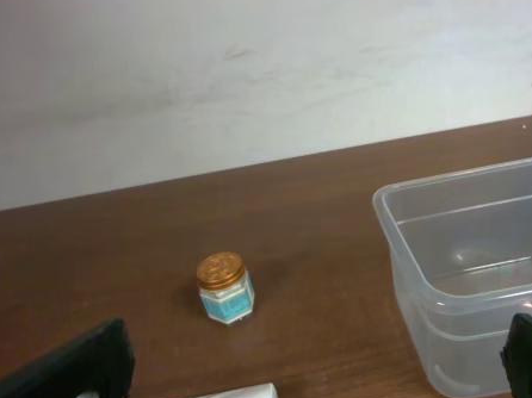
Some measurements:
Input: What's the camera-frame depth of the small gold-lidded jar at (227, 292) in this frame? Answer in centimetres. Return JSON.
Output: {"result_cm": 32}
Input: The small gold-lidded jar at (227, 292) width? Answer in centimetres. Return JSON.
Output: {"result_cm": 4}
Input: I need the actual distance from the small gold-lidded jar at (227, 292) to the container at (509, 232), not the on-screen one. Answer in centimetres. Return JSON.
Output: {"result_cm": 24}
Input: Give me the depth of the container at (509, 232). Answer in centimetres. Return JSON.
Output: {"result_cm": 33}
